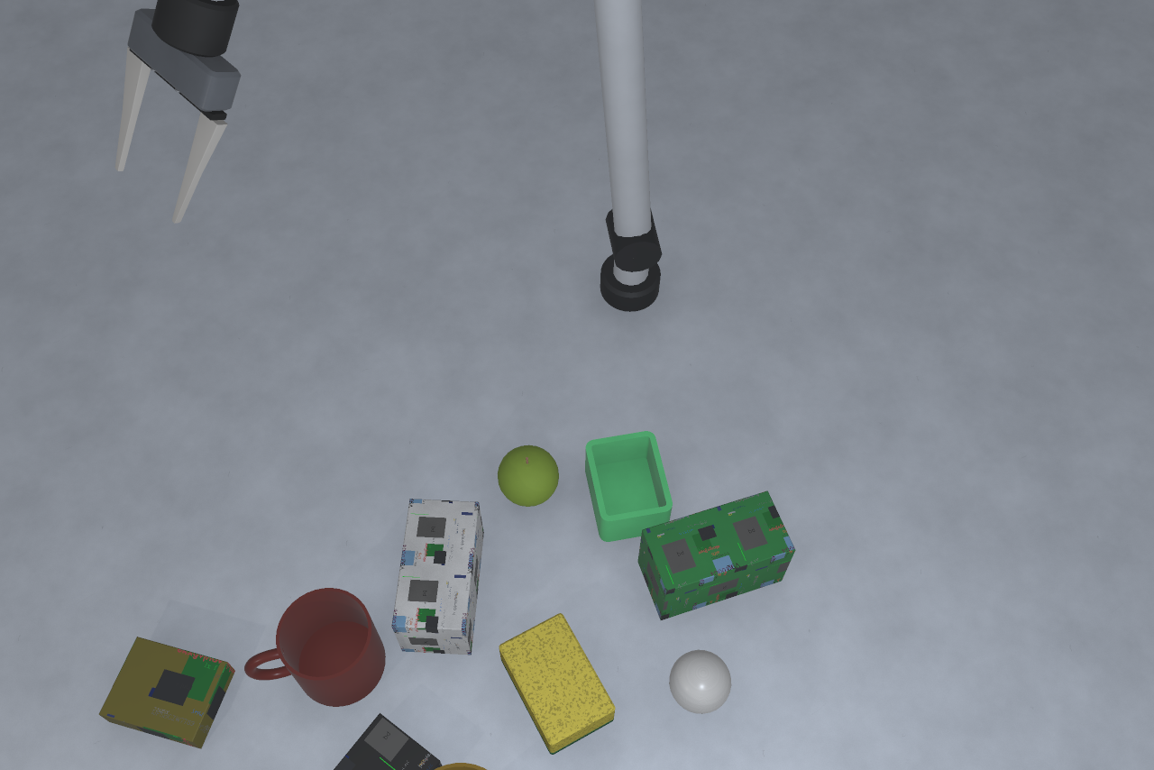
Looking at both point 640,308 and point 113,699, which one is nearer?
point 113,699

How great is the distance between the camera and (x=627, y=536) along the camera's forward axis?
43.42 inches

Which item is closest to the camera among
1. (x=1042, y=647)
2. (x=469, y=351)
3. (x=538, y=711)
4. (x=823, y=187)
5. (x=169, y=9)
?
(x=169, y=9)

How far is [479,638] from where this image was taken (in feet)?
3.459

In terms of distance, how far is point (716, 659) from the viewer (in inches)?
39.17

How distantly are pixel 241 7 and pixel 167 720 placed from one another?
98.4 cm

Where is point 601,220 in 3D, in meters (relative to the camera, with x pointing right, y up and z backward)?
(0.030, 0.198, -1.323)

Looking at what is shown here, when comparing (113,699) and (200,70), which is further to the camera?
(113,699)

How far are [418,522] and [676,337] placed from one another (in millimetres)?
376

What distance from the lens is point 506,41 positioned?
4.863ft

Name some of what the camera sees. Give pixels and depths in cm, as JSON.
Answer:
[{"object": "mug", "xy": [325, 648], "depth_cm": 104.4}, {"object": "ball", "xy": [700, 682], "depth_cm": 97.8}]

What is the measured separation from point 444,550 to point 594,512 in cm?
17.3

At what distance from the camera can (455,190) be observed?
1.346 m

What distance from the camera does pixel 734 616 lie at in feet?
3.501

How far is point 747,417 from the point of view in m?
1.182

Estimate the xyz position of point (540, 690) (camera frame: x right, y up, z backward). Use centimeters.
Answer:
(-3.3, -27.5, -98.9)

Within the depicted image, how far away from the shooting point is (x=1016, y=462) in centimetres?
115.5

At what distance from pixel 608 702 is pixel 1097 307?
73.6cm
